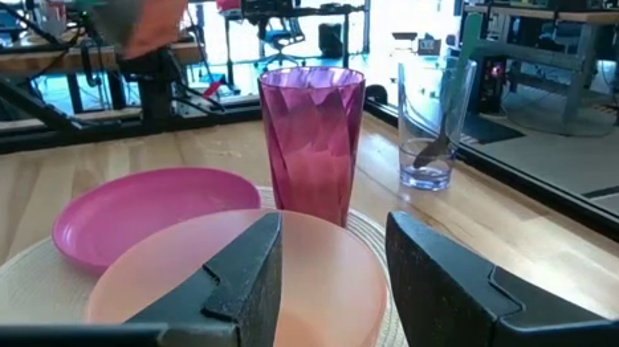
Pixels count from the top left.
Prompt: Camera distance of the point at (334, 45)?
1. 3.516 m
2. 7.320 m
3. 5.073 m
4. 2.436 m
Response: 3

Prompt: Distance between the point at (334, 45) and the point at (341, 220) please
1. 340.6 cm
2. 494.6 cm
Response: 2

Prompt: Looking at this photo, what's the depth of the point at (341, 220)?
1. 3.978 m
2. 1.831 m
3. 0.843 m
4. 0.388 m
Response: 4

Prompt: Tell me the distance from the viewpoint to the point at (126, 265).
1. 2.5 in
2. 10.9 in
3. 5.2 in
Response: 2

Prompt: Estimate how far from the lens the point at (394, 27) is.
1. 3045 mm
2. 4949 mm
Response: 2

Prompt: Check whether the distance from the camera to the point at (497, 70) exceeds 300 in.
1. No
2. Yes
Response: 1

